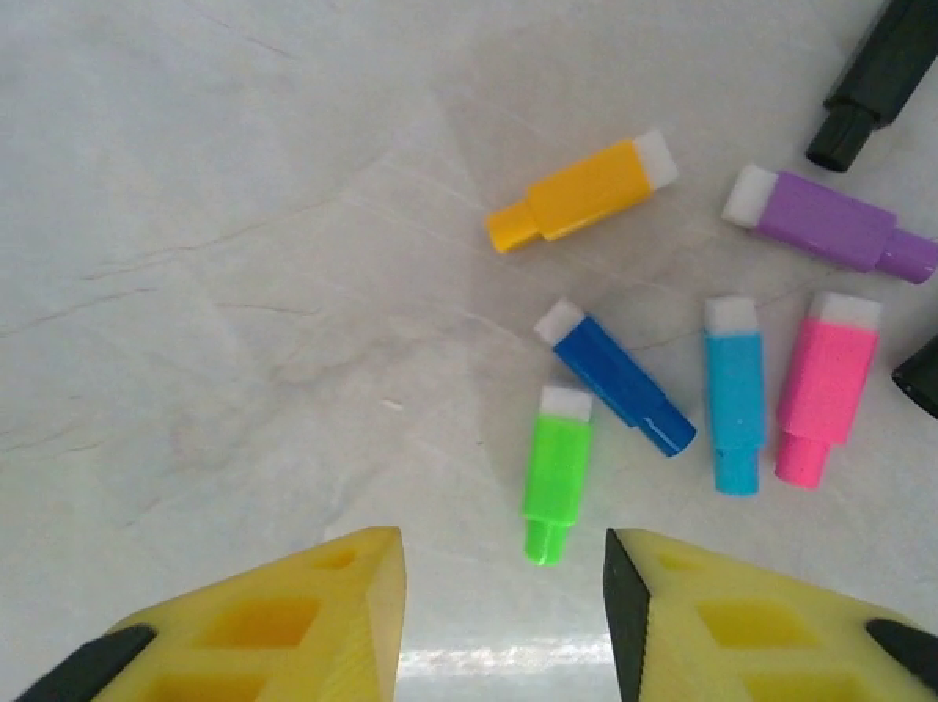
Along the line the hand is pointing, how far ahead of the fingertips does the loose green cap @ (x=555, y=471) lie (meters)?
0.04 m

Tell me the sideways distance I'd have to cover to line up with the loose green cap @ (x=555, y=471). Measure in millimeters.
Right 11 mm

